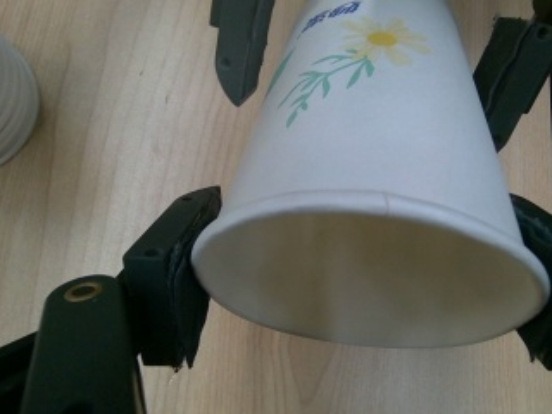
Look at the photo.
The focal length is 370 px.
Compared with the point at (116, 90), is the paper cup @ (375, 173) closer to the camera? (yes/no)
Yes.
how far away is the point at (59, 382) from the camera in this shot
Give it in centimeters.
It's roughly 4.9 cm from the lens.
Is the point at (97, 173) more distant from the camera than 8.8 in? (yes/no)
No.
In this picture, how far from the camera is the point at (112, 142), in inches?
Its depth is about 6.8 in.
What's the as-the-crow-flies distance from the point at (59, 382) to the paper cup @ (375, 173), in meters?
Close to 0.048 m.
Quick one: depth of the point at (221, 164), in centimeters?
The depth is 17.5 cm.
